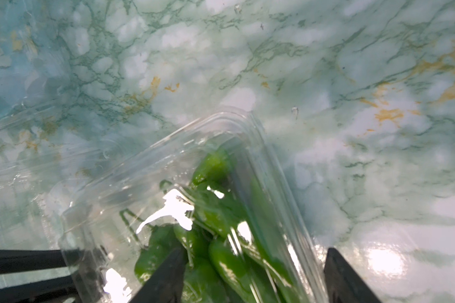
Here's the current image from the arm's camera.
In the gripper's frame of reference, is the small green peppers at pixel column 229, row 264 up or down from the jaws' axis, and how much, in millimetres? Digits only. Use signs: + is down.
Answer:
31
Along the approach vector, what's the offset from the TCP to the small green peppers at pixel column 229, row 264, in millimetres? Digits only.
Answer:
21
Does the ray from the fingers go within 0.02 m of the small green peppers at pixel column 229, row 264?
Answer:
No
